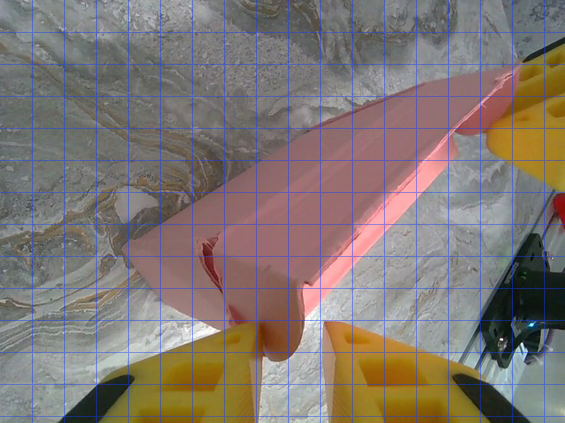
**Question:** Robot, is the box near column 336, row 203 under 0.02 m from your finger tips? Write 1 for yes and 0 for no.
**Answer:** 0

